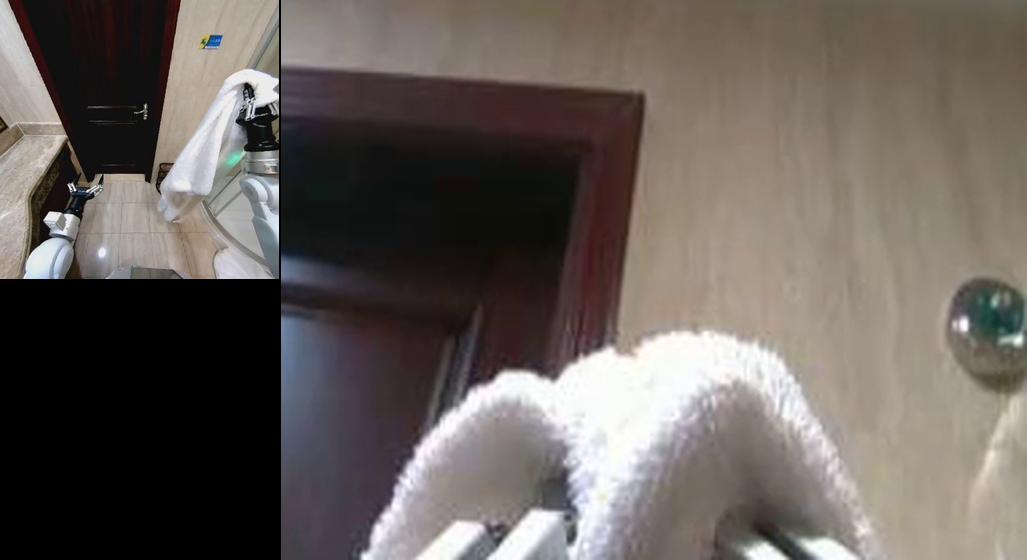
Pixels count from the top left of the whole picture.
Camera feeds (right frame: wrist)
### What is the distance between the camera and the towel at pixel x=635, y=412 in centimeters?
Approximately 18.3 centimeters.

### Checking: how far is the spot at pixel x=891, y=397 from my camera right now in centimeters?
Approximately 93.2 centimeters.

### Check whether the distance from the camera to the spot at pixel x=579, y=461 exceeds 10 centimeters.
Yes.

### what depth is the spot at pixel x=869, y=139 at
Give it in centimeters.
Approximately 113.5 centimeters.

